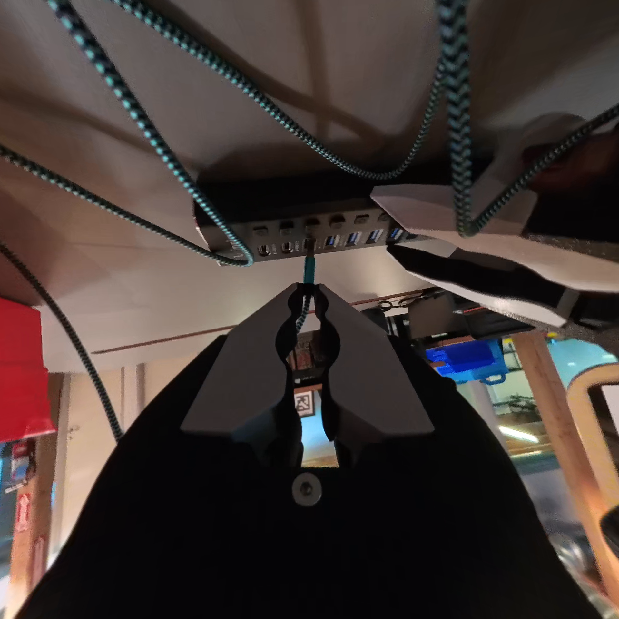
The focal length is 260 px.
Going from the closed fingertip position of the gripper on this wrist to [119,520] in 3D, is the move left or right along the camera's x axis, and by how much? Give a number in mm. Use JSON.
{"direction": "left", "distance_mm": 35}

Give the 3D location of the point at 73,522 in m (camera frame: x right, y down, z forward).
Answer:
(-3.223, 2.907, 3.540)

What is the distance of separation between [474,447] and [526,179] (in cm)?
8.3

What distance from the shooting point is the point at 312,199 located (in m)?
0.128

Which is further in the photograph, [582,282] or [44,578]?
[582,282]

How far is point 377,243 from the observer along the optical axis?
17.2cm

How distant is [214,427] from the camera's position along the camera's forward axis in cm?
6.5

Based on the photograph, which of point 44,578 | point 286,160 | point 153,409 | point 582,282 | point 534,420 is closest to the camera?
point 44,578

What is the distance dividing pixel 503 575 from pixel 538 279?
13.5 centimetres

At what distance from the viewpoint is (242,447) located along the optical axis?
6.0 cm

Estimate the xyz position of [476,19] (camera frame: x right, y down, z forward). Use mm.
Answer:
(54, -94, 84)

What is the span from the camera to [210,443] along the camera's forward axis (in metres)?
0.062

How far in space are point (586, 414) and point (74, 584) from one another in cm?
49.4

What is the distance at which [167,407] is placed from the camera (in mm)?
70

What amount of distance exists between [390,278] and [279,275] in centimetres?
14.5

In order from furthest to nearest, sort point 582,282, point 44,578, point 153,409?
point 582,282
point 153,409
point 44,578

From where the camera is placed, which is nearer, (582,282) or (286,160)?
(582,282)

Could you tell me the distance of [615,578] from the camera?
195.7 cm

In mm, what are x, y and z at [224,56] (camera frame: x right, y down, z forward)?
(-27, -79, 82)

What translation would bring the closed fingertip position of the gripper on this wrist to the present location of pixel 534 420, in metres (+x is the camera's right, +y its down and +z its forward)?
(4.258, 2.108, 4.757)

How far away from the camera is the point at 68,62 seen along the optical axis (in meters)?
0.076

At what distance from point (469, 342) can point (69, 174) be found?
1.959 m

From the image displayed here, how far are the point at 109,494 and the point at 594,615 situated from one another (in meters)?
0.086

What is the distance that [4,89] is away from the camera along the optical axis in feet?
0.260

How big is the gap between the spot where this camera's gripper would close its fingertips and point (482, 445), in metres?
0.111

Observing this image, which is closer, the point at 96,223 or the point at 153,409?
the point at 153,409

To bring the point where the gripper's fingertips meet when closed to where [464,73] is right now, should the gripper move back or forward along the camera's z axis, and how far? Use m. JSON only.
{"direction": "back", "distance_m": 0.101}
